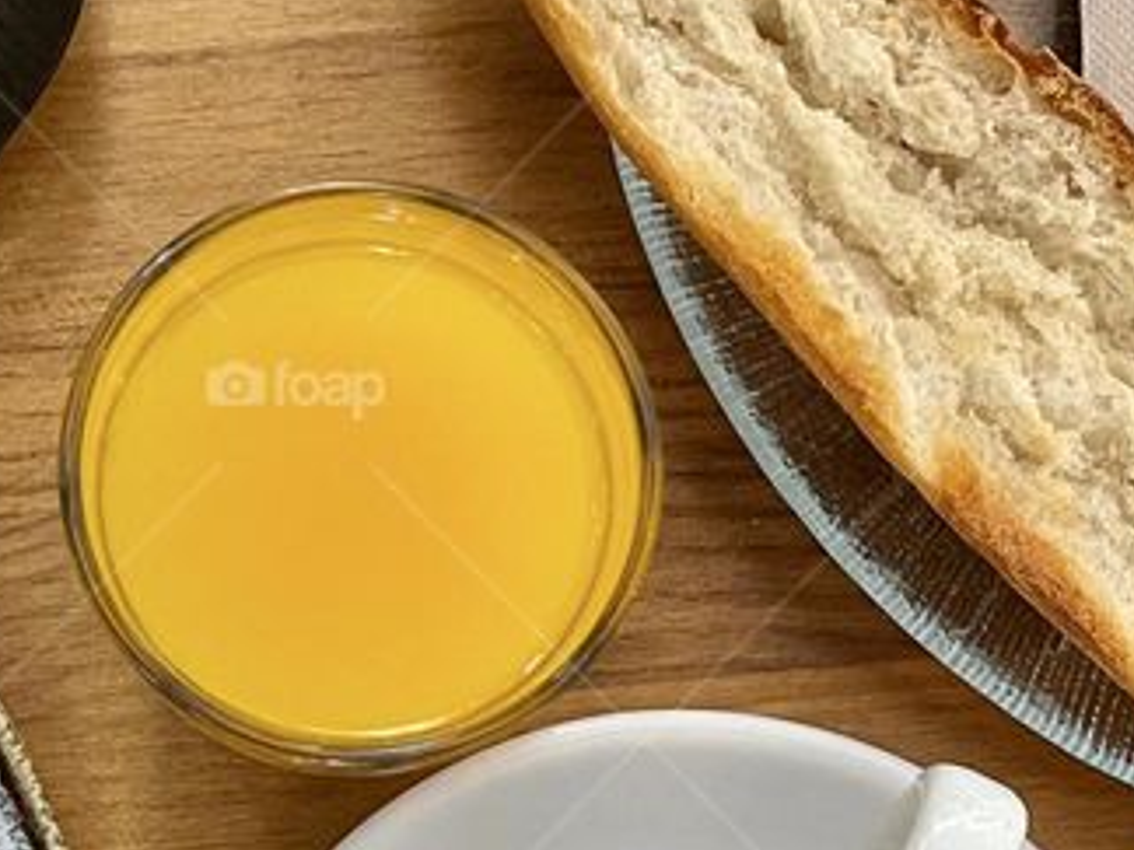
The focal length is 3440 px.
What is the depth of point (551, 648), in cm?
53.0
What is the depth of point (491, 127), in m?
0.563
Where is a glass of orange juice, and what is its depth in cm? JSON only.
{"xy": [358, 477], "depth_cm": 53.9}
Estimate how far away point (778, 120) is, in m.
0.545
